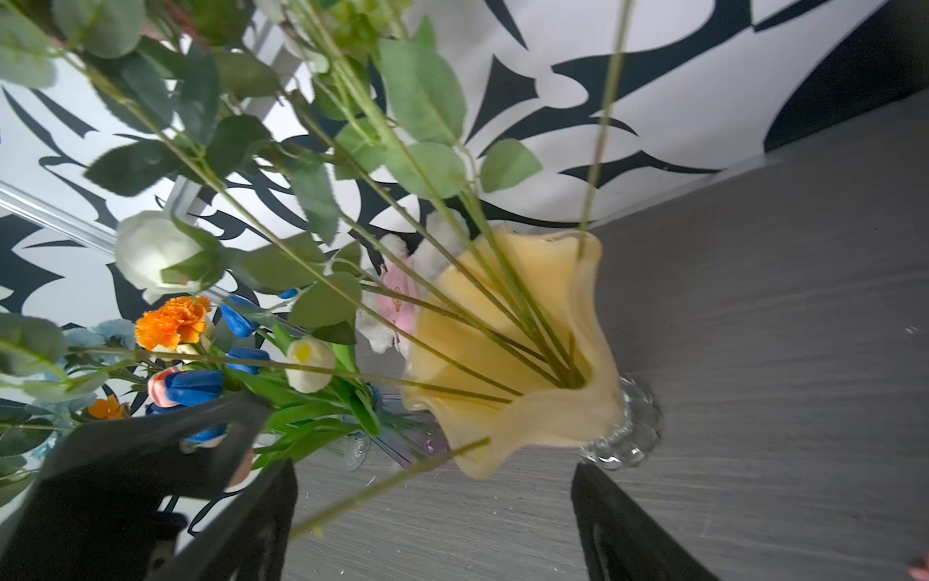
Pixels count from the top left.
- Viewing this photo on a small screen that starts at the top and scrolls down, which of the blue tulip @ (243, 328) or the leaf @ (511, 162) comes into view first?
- The leaf
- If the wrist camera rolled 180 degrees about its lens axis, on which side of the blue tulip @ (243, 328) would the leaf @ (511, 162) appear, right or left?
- Left
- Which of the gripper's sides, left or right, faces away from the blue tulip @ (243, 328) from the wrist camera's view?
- Right
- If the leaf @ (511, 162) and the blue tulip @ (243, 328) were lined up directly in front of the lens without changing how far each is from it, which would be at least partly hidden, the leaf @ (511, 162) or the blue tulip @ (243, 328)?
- The blue tulip
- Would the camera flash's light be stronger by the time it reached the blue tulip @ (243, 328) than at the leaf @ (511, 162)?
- No
